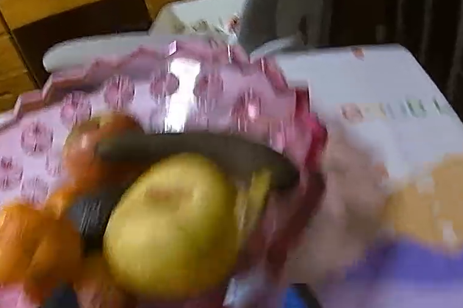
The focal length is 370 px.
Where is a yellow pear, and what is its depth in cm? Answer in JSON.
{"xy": [174, 229], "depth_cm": 15.7}
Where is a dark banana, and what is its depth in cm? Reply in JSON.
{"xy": [198, 148], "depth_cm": 20.8}
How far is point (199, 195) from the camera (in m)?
0.169
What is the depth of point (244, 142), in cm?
19.9
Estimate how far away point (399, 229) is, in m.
0.215
